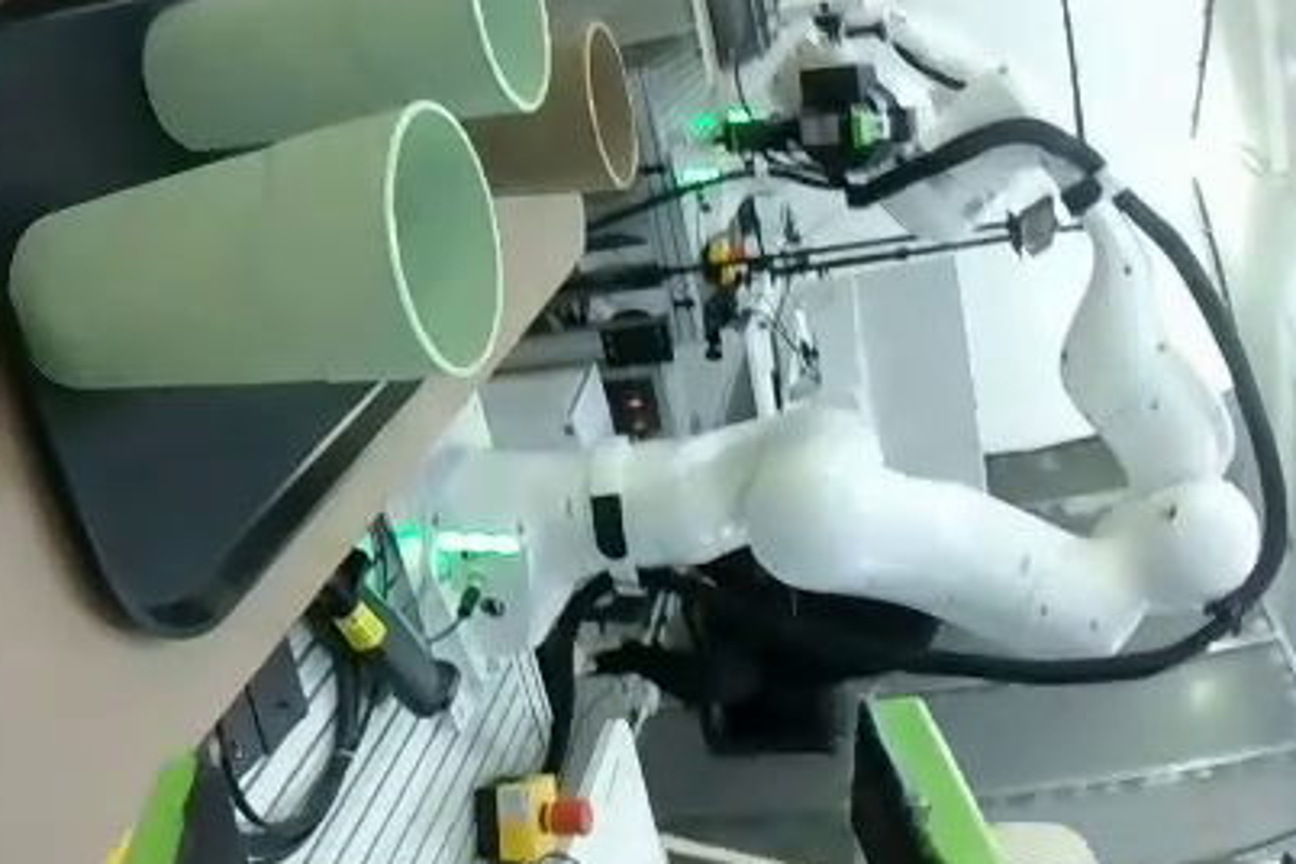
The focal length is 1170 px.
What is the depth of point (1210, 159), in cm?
351.0
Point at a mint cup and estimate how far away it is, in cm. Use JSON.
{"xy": [423, 8], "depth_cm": 41.8}
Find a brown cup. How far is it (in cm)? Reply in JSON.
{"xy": [581, 143], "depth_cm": 55.8}
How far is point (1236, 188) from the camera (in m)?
3.54
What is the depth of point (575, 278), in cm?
265.3
